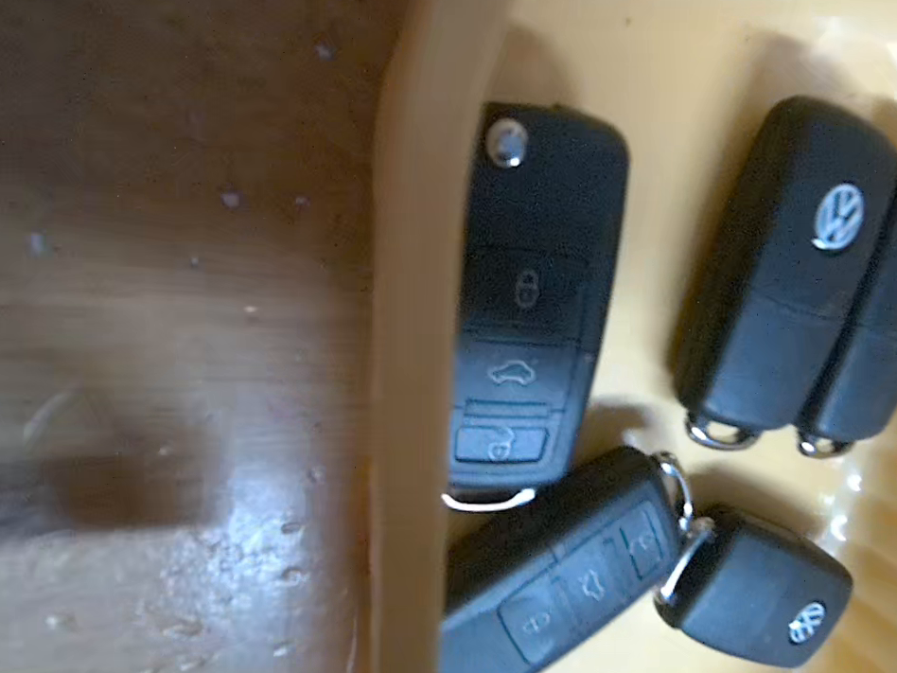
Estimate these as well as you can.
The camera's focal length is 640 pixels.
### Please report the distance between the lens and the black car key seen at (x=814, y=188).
About 13 centimeters

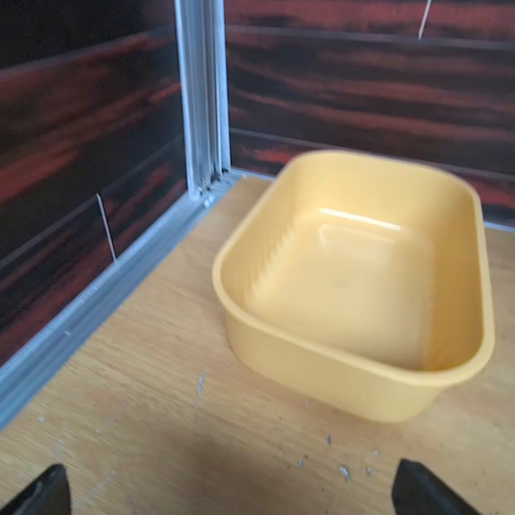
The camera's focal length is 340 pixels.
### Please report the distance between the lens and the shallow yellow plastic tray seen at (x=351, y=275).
About 32 centimeters

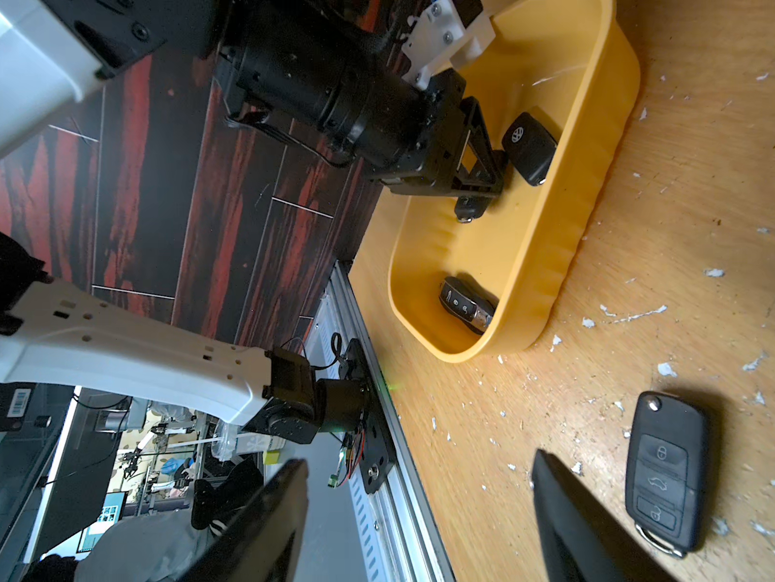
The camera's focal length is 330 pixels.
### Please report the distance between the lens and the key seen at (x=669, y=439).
About 16 centimeters

